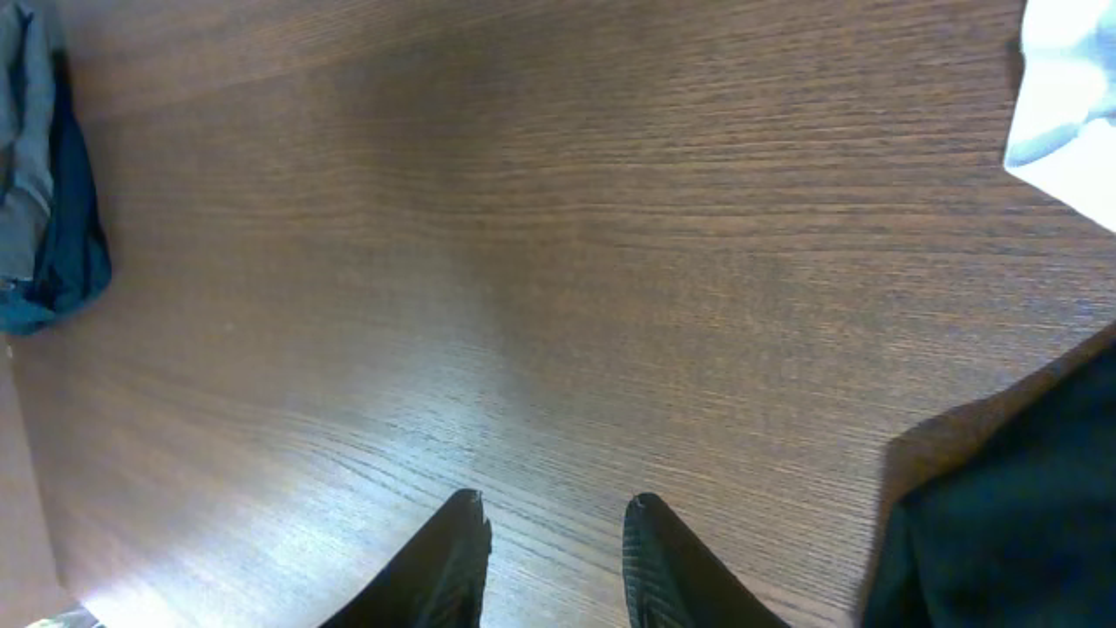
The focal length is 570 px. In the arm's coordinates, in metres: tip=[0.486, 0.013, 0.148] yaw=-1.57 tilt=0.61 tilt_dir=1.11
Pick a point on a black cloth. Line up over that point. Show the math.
Black cloth: pixel (998, 559)
Spot straight below the gripper: (763, 345)
Error right in the picture ≈ 0.080 m
Error up in the picture ≈ -0.056 m
Picture right, in the arm's axes = (cos(yaw), sin(yaw)) = (cos(-1.57), sin(-1.57)) = (0.001, -1.000)
Picture up, in the arm's axes = (-sin(yaw), cos(yaw)) = (1.000, 0.001)
Move = error right * picture right + error up * picture up = 0.080 * (0.001, -1.000) + (-0.056) * (1.000, 0.001) = (-0.056, -0.080) m
Target = tip + move = (0.486, 0.013) + (-0.056, -0.080) = (0.430, -0.067) m
Length of the move = sqrt((-0.056)^2 + (-0.080)^2) = 0.098 m
Lined up already (within 0.02 m)? 0.098 >= 0.02, so no
